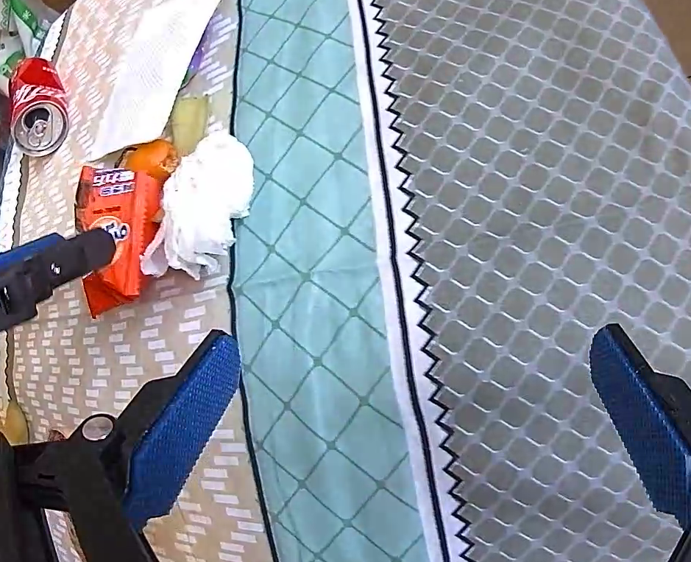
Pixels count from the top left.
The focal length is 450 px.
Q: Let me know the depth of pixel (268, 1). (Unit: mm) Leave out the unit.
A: 240
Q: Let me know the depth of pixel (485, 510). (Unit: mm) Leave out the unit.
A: 152
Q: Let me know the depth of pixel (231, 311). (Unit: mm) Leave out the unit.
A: 211
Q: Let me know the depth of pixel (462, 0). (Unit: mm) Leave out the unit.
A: 182
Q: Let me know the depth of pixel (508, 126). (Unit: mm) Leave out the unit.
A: 167
